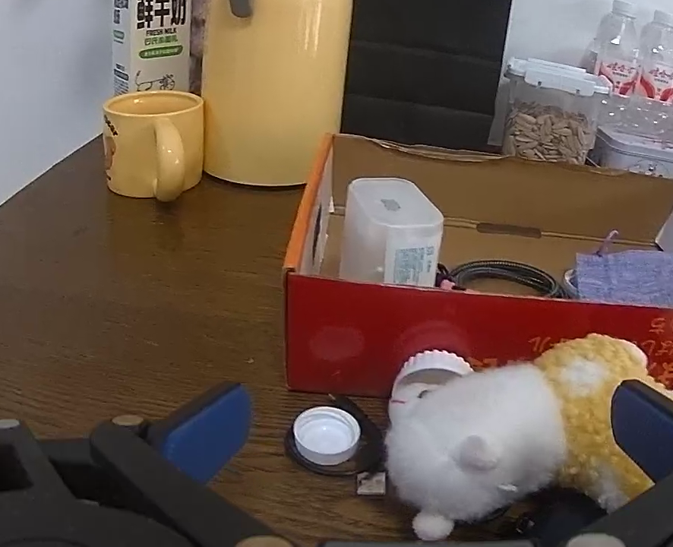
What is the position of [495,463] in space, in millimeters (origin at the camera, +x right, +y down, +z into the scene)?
(53, 66, 182)

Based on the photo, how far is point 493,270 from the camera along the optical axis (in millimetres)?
402

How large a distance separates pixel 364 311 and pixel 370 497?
3.32 inches

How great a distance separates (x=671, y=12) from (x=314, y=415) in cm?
71.0

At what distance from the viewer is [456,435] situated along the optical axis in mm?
187

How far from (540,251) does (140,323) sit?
31.6 cm

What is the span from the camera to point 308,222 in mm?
313

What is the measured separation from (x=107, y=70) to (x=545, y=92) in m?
0.602

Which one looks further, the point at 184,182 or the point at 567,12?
the point at 567,12

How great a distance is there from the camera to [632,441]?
116 millimetres

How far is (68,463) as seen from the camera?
0.290 feet

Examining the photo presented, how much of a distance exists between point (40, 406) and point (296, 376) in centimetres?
13.9

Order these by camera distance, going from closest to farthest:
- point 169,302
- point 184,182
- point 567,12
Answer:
point 169,302, point 184,182, point 567,12

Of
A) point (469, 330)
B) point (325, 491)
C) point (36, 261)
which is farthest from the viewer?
point (36, 261)

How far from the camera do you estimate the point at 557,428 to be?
0.630 ft

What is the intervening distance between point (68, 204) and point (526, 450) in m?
0.438

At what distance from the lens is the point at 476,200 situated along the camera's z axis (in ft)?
1.538

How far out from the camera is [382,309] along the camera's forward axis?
0.847ft

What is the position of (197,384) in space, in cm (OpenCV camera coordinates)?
(-7.5, 5.8, 29.3)

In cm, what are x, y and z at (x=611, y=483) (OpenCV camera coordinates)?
(9.5, 7.6, 17.4)

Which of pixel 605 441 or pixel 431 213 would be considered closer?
pixel 605 441

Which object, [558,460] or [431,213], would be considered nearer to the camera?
[558,460]

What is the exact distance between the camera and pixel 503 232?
0.474 m
